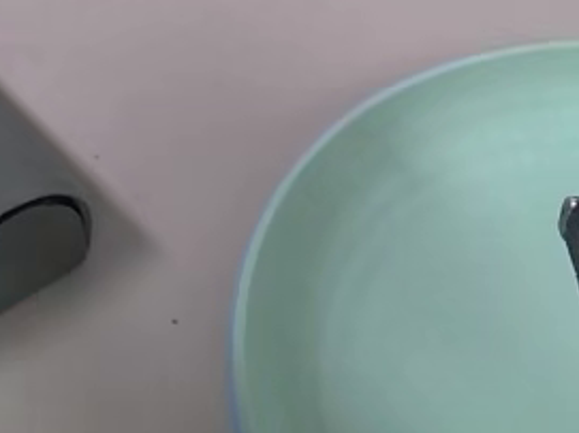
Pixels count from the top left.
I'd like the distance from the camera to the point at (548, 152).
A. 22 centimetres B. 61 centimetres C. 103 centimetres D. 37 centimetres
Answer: A. 22 centimetres
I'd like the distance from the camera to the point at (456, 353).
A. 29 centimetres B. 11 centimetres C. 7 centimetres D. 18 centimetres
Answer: D. 18 centimetres
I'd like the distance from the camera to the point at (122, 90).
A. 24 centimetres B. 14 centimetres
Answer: A. 24 centimetres
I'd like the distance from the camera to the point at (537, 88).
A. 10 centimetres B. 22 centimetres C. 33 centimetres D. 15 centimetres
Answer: B. 22 centimetres
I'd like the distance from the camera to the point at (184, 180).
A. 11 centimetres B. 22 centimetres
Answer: B. 22 centimetres
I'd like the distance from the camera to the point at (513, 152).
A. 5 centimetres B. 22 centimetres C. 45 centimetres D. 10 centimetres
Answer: B. 22 centimetres
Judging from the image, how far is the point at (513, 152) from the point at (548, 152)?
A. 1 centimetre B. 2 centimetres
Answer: A. 1 centimetre
